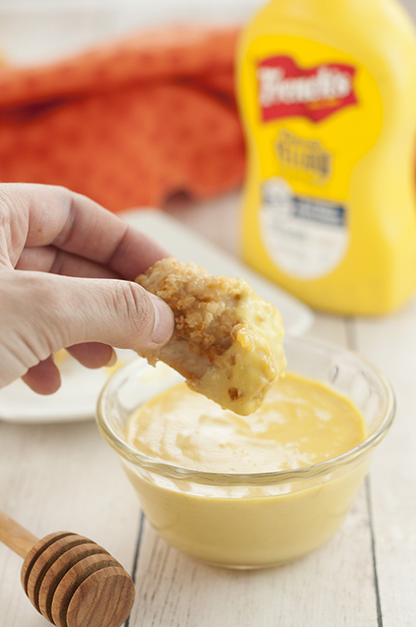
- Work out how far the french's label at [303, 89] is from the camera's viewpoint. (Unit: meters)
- 0.564 meters
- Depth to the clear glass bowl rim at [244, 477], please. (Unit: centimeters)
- 37.4 centimeters
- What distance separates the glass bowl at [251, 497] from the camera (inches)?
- 15.1 inches
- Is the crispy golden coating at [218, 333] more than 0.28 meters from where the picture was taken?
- yep
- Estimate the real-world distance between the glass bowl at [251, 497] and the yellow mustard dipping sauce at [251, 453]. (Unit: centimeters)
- 3.1 centimeters
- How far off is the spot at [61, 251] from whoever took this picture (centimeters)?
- 44.6 centimeters
